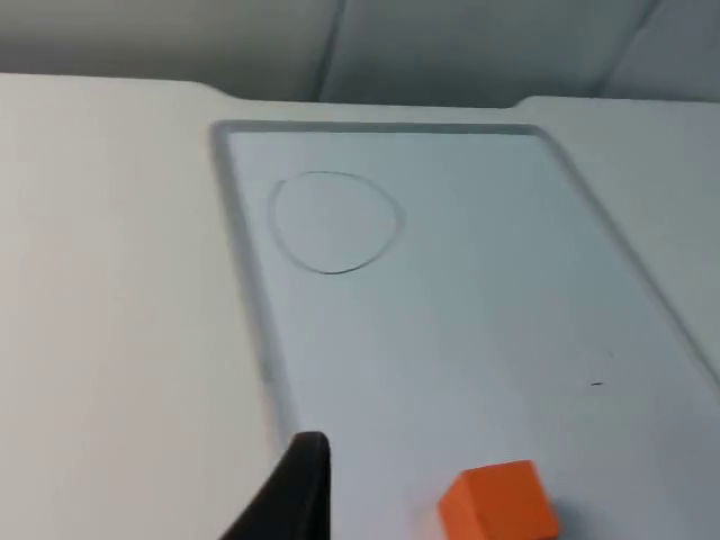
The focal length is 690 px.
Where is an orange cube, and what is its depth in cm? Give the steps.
Position in the image: (496, 501)
Edge pixels: (441, 500), (547, 500)
Size in the image = 547 - 441 = 106 px
Physical size ≈ 6.7 cm
Depth = focal length · physical size / size in the image = 690 · 6.7 / 106 = 43.6 cm
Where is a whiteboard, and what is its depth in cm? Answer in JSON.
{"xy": [456, 317], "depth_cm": 57.9}
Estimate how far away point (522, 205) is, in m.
0.71
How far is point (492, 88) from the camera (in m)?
0.90
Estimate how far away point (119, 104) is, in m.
0.68
